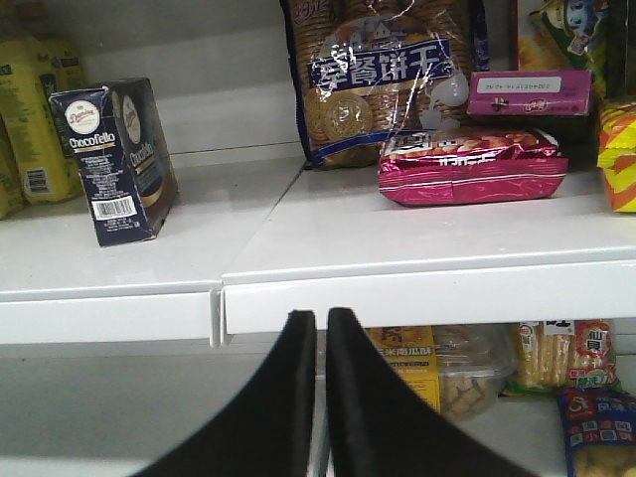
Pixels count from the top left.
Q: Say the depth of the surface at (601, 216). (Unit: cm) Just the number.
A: 29.7
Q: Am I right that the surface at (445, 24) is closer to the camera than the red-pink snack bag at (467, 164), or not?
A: No
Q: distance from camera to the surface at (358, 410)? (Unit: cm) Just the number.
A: 7.5
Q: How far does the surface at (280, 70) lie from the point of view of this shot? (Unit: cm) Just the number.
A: 59.3
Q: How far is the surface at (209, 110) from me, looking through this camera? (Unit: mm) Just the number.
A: 628
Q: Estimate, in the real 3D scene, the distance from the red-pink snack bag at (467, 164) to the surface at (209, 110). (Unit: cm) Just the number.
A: 39.3
